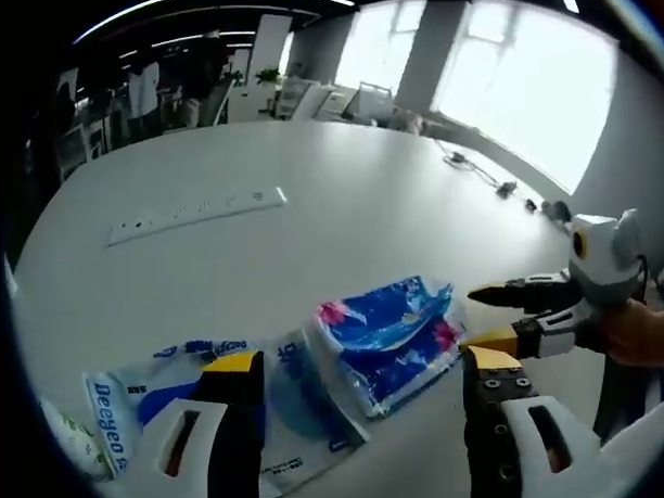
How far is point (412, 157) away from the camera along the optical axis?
0.671 meters

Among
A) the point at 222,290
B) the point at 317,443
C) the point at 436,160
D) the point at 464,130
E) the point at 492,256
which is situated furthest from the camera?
the point at 464,130

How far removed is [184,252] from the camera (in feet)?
0.767

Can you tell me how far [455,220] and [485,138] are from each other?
6.401ft

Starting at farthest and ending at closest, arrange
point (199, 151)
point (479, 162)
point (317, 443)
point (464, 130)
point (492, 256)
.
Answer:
point (464, 130)
point (479, 162)
point (199, 151)
point (492, 256)
point (317, 443)

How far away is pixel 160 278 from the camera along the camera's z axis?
200mm

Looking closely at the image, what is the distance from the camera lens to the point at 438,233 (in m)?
0.349

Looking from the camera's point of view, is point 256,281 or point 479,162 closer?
point 256,281

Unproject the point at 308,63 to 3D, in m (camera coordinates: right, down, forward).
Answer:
(-0.645, -4.086, 3.856)

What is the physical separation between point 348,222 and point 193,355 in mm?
255

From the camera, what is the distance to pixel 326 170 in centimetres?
45.5

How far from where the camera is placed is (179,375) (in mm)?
130

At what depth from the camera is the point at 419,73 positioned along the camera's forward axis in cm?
196.7

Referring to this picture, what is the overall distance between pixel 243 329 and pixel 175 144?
0.623m

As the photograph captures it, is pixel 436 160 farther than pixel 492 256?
Yes

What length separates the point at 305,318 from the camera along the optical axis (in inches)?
7.96

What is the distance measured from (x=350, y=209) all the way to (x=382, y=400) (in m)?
0.273

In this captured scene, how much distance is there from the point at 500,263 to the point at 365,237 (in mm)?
251

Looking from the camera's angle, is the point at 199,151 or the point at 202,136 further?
the point at 202,136

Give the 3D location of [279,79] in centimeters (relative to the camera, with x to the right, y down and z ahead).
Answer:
(-77.4, -226.7, 243.3)

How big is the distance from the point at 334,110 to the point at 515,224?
2.612 meters

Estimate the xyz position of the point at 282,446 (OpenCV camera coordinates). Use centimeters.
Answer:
(-3.8, 13.2, 11.0)

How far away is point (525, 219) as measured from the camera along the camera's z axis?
1.762 ft
